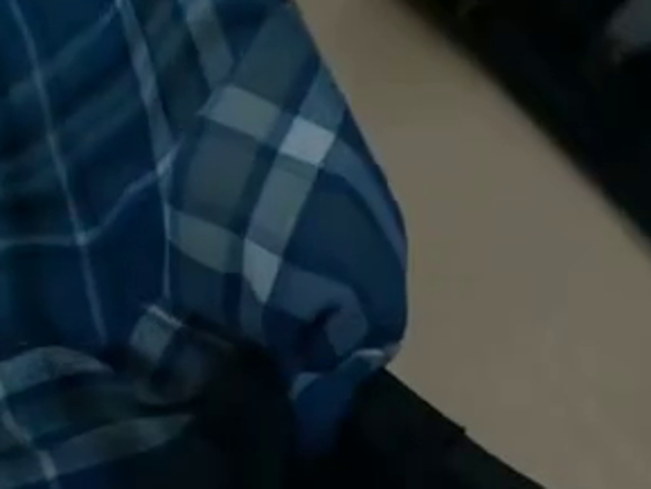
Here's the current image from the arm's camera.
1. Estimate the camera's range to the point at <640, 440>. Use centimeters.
28.3 centimeters.
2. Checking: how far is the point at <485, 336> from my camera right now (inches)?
11.0 inches.
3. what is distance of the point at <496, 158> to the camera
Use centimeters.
29.2 centimeters.
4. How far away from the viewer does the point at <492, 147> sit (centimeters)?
29.3 centimeters.
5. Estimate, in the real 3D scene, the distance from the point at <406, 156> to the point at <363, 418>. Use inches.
8.5 inches.
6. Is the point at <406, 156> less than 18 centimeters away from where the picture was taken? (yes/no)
No.
